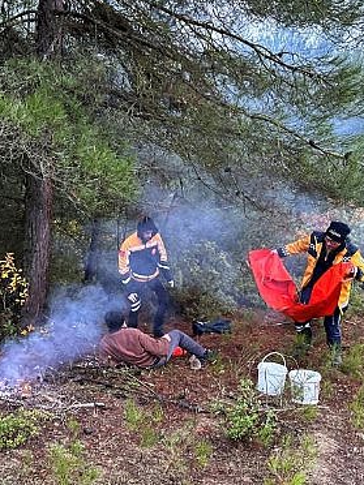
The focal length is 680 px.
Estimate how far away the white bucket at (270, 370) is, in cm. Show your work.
Edges: (272, 351), (272, 396)
Real size: about 39.2 cm
Apparent size = 396 - 351 = 45 px
Depth = focal length * real size / apparent size = 680 * 39.2 / 45 = 592.4 cm
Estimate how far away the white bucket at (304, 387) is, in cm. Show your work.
Edges: (304, 369), (304, 405)
Real size: about 30.6 cm
Apparent size = 405 - 369 = 36 px
Depth = focal length * real size / apparent size = 680 * 30.6 / 36 = 578.0 cm
